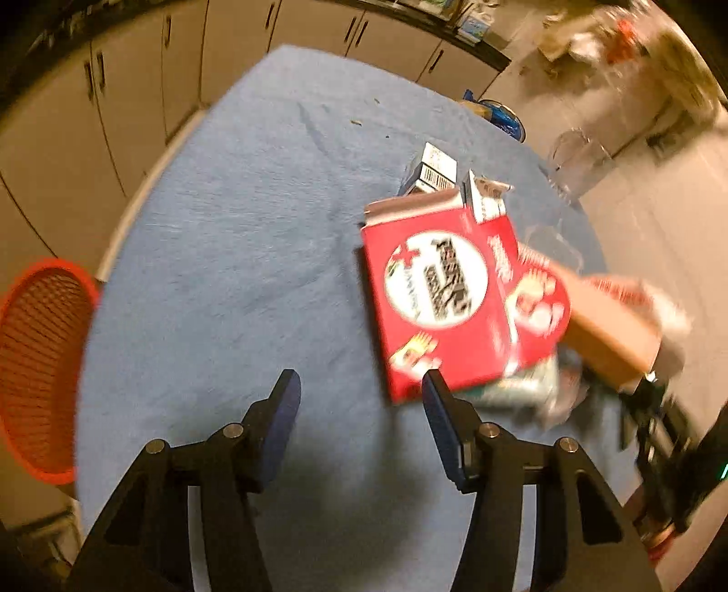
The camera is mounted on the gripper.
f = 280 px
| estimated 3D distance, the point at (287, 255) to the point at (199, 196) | 3.0 inches |
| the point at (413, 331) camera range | 5.3 inches |
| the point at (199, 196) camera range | 6.0 inches |
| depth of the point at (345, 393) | 5.5 inches |
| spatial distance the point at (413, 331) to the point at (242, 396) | 3.5 inches |
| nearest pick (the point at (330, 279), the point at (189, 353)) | the point at (189, 353) |
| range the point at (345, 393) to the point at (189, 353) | 3.3 inches |
